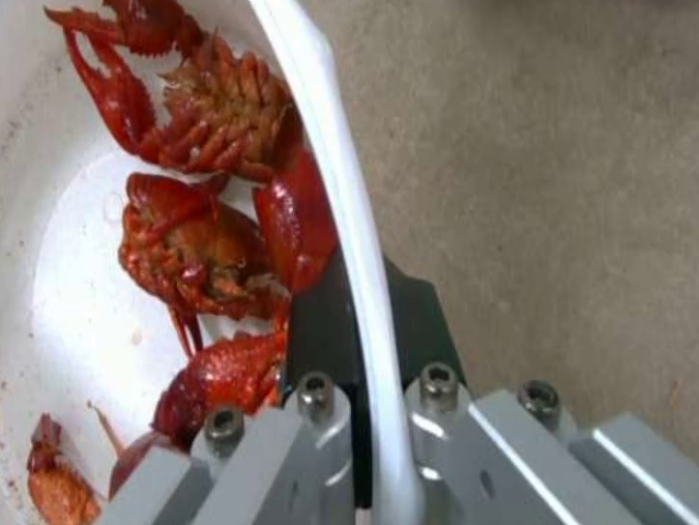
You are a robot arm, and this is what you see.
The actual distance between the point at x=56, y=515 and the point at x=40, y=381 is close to 4.2cm.
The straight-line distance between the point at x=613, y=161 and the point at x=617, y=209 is 4.7cm.
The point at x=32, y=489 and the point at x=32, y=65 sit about 12.6cm from each other.
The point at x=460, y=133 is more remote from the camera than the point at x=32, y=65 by 54.6cm.
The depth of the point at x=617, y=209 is 63.8cm.
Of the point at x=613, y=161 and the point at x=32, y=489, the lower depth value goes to the point at x=32, y=489.
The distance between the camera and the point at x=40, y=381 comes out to 19.2cm.
